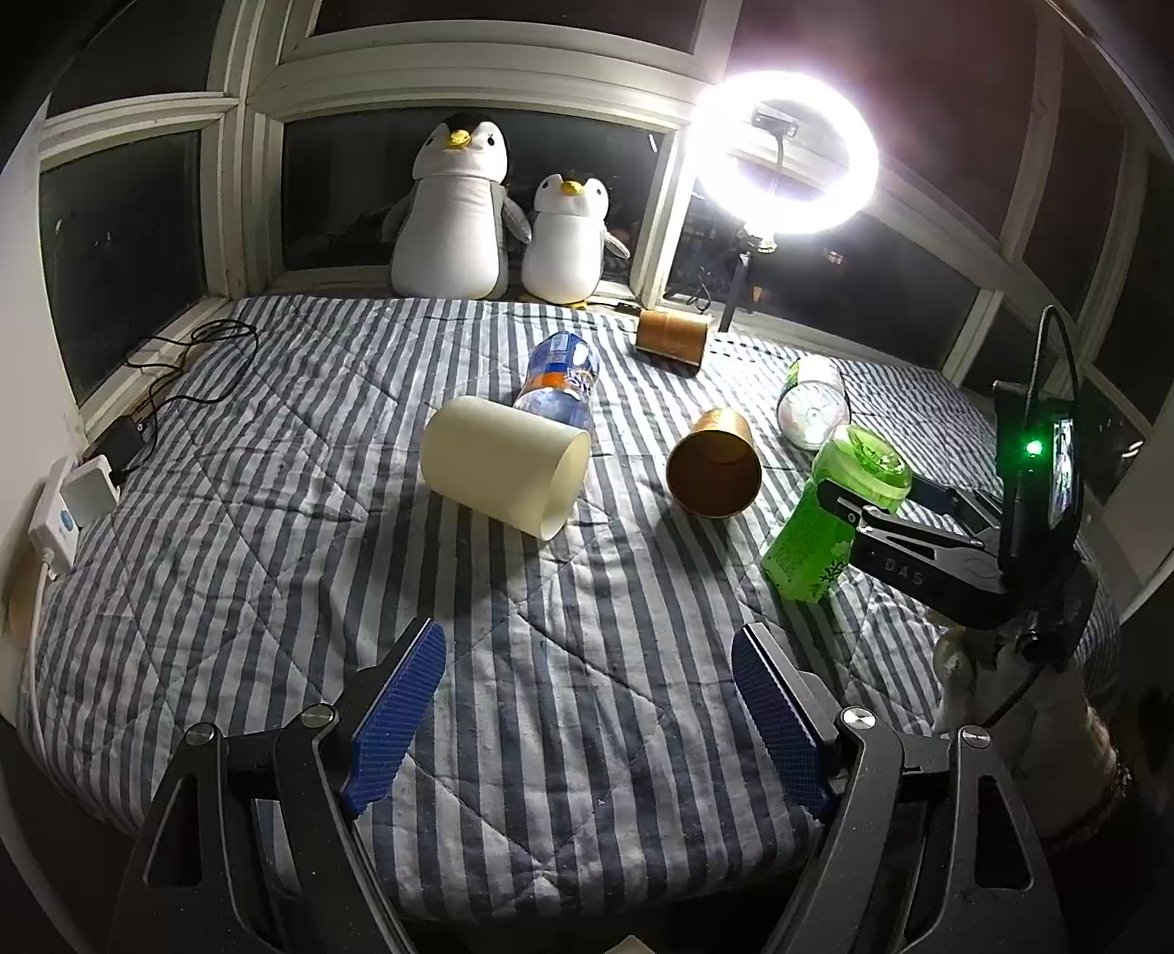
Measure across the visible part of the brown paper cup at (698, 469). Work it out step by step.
Actual size ≈ 7.1 cm
Opposite edges: (666, 479), (755, 452)
Size in the image = √((755 - 666)² + (479 - 452)²) = 93 px
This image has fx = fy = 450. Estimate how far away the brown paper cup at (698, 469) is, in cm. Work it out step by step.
Distance = focal length · actual size / size in the image = 450 · 7.1 / 93 = 34.4 cm
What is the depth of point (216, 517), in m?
0.246
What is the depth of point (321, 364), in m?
0.405
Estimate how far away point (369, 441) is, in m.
0.337
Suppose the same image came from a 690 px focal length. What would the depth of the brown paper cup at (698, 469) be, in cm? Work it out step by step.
Distance = focal length · actual size / size in the image = 690 · 7.1 / 93 = 52.7 cm
